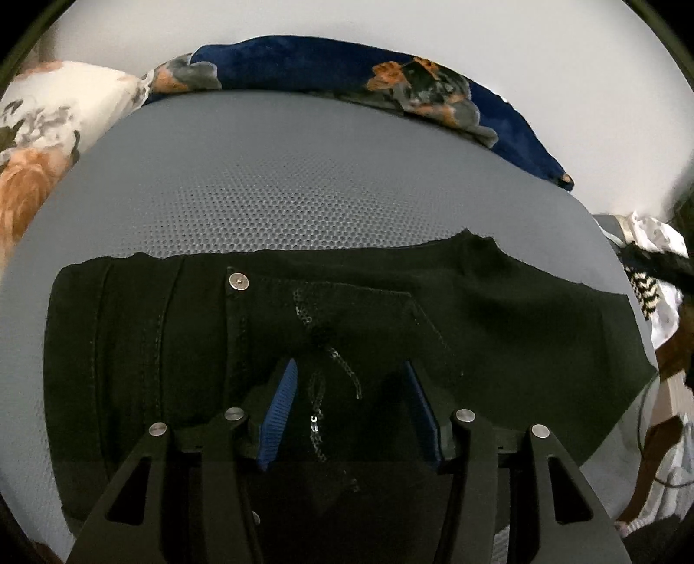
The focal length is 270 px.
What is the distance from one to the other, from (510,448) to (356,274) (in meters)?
0.120

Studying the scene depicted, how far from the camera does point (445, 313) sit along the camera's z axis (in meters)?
0.158

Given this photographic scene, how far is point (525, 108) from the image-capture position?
0.416 metres

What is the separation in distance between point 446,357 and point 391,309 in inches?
1.69

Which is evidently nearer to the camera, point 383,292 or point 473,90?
point 383,292

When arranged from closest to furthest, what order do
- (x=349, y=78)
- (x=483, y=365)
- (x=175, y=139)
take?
1. (x=483, y=365)
2. (x=175, y=139)
3. (x=349, y=78)

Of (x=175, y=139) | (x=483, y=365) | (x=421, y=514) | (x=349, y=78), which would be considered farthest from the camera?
(x=349, y=78)

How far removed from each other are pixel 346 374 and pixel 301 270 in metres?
0.063

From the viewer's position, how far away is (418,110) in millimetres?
383

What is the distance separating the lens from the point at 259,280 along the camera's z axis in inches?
5.33

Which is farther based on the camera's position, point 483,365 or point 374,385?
point 483,365

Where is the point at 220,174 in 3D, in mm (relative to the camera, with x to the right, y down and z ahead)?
(-118, -112, 212)

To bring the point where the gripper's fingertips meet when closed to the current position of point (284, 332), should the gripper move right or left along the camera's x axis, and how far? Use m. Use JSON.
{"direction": "left", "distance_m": 0.030}

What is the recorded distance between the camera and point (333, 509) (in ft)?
0.288

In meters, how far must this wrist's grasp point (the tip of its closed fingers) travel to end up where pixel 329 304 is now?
0.032

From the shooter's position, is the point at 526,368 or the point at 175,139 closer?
the point at 526,368

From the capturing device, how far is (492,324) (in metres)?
0.164

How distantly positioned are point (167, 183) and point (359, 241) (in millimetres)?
188

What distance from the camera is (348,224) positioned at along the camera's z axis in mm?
213

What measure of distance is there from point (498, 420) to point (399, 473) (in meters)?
0.071

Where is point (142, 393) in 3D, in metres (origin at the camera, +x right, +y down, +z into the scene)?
(-0.095, 0.047, 0.092)

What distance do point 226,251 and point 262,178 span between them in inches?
3.57

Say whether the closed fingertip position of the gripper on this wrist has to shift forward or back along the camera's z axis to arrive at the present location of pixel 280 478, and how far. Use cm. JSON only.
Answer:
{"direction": "back", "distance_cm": 3.8}

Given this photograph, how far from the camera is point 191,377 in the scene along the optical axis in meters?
0.104

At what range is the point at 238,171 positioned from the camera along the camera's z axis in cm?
21.9

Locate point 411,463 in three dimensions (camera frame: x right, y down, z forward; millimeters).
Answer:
(31, 80, 106)

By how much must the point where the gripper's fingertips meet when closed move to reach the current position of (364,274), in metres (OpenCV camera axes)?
(0.011, -0.046, 0.027)
